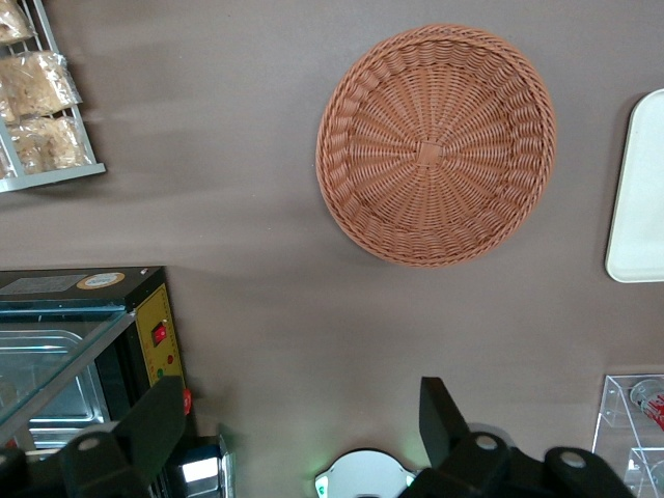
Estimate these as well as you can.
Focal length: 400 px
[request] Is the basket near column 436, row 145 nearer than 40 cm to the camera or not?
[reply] No.
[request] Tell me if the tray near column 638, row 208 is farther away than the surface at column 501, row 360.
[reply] No.
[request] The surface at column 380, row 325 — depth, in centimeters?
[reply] 63.9 cm.
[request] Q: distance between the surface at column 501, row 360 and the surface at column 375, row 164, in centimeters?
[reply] 38.0 cm.
